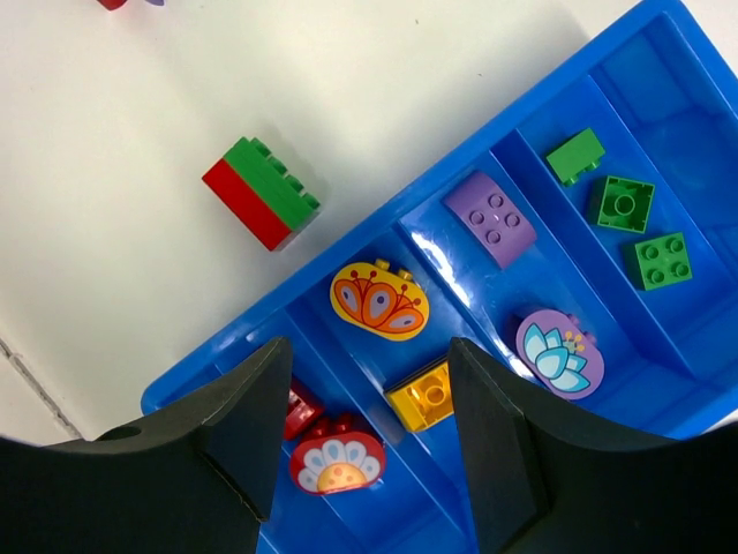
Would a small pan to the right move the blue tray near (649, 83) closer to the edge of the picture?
No.
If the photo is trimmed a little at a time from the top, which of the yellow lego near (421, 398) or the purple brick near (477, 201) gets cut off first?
The purple brick.
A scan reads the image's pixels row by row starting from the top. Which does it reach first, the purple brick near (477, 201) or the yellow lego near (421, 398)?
The purple brick.
